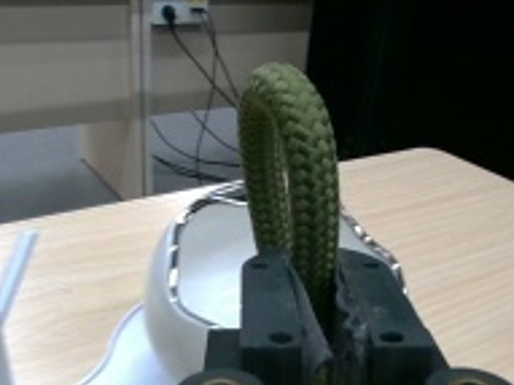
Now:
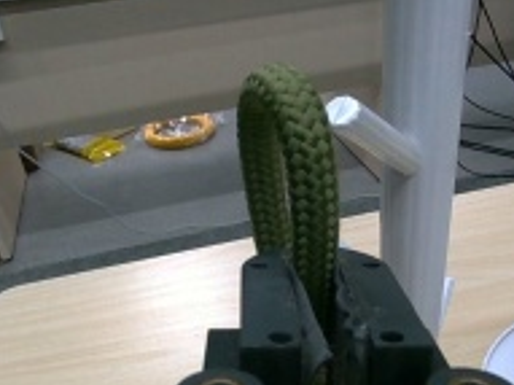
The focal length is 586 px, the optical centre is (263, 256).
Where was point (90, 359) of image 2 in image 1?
out of view
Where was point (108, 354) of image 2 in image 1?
out of view
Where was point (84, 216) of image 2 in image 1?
out of view
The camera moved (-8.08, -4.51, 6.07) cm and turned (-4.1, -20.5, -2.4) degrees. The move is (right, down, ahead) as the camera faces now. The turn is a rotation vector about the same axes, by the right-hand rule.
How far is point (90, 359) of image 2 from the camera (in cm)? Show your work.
Match in image 1: out of view, so can't triangulate
Depth ≈ 37.2 cm
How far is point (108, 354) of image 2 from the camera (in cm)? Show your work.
Match in image 1: out of view, so can't triangulate
Depth ≈ 37.6 cm
